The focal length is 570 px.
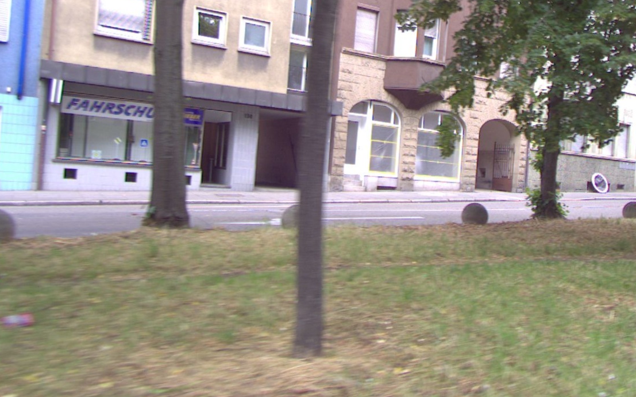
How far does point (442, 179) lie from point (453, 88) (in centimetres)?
1486

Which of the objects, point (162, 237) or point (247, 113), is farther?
point (247, 113)

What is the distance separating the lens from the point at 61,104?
1631 centimetres

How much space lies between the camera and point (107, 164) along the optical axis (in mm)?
16828

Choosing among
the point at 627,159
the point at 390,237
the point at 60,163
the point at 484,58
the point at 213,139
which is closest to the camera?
the point at 390,237

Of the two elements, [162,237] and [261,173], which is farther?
[261,173]

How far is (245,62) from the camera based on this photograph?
1840 cm

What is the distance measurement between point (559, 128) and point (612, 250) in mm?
1789

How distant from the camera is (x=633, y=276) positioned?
5.70 m

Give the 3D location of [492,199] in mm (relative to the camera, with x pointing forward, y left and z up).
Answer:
(19144, -6025, -34)

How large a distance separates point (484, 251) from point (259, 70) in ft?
43.3

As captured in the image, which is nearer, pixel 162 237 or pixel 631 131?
pixel 162 237

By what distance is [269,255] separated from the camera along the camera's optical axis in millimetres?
6049

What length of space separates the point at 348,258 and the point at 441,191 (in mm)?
14700

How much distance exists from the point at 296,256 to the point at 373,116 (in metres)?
20.4

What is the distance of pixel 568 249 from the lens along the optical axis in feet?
24.2

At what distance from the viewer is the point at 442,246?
6.85 metres

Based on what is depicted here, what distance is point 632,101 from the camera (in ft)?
90.9

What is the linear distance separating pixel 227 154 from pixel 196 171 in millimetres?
1235

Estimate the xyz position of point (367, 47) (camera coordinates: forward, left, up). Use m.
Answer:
(20.60, -1.86, 5.38)

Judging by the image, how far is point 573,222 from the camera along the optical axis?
32.0 ft

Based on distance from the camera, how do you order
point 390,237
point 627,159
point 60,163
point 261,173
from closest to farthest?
point 390,237
point 60,163
point 261,173
point 627,159

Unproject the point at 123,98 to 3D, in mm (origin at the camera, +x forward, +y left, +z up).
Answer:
(16978, 5730, 2845)
